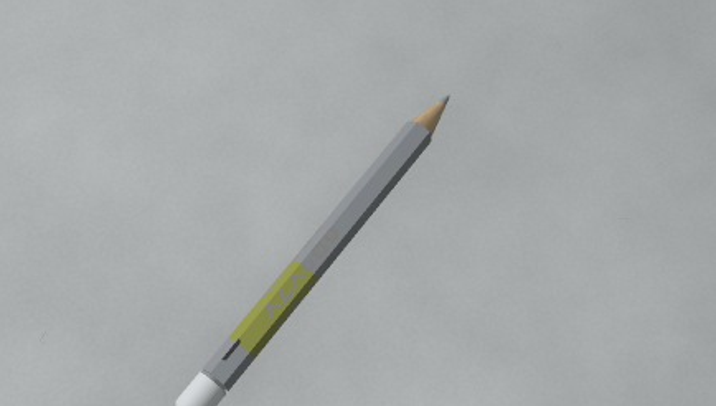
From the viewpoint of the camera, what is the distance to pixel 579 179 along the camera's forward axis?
259 mm

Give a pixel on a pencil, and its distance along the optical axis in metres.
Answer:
[307, 268], 0.229 metres

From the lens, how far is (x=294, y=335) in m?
0.232

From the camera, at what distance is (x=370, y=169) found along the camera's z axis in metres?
0.241

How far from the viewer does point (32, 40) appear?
23.5cm

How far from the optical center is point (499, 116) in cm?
25.8

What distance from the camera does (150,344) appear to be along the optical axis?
0.223m

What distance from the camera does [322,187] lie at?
24.3 centimetres
